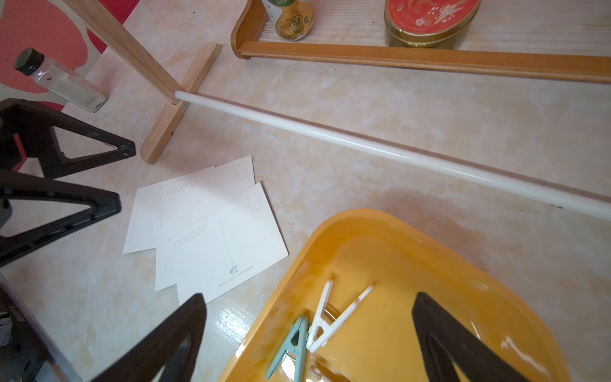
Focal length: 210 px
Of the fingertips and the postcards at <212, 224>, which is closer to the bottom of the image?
the fingertips
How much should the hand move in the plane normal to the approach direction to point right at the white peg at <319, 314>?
right 1.1 cm, then down 10.3 cm
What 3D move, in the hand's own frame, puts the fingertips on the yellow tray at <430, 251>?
right 8.8 cm, then down 2.1 cm, then forward 5.6 cm
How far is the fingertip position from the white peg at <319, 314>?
12.2 cm
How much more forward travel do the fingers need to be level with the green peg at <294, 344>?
5.2 cm
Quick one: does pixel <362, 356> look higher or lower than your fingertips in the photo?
lower
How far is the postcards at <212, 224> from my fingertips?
22.0 cm
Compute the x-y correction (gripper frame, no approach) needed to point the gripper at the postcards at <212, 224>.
left 12.5 cm, then down 8.0 cm
